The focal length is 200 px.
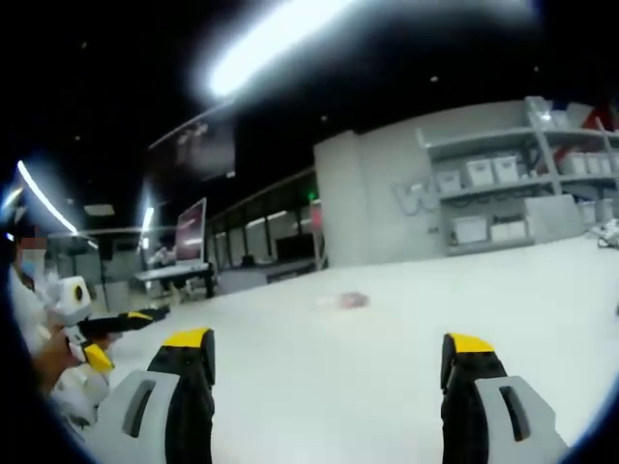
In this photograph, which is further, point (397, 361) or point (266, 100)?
point (266, 100)

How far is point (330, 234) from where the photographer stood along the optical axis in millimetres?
3006

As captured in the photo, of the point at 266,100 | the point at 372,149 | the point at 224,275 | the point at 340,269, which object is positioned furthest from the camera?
the point at 372,149

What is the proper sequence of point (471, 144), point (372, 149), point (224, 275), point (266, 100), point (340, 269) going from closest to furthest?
point (340, 269) < point (471, 144) < point (266, 100) < point (224, 275) < point (372, 149)

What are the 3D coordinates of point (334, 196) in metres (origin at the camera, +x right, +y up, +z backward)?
(0.162, 0.647, -2.966)

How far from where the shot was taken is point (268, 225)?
166.82 inches

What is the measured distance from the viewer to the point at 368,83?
1971 mm

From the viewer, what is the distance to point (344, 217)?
2.89 meters

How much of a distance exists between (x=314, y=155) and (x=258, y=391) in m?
3.40

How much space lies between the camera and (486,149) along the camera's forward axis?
67.98 inches

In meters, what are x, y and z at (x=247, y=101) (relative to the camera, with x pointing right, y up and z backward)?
(-0.979, 1.799, -2.049)

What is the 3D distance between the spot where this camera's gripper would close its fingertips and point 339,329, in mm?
228

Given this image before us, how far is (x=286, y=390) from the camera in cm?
17.2

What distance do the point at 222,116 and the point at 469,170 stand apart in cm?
213.1

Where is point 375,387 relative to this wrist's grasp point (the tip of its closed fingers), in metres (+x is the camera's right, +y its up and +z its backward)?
(0.041, -0.091, -0.033)

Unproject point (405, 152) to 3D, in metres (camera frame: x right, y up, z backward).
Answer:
(1.200, 1.287, -2.609)

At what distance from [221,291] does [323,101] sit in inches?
119.21

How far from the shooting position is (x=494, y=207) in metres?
1.94

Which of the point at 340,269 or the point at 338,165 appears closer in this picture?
the point at 340,269

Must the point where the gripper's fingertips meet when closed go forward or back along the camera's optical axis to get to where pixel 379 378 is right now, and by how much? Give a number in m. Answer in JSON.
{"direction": "forward", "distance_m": 0.047}

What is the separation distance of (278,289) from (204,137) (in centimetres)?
69.3

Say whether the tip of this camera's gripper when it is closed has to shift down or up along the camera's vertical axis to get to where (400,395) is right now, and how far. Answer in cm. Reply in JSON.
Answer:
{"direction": "down", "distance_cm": 8.8}

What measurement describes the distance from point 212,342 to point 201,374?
37 millimetres

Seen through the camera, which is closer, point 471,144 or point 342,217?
point 471,144

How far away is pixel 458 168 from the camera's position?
2096 mm

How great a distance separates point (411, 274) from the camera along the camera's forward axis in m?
0.73

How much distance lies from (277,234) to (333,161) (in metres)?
1.90
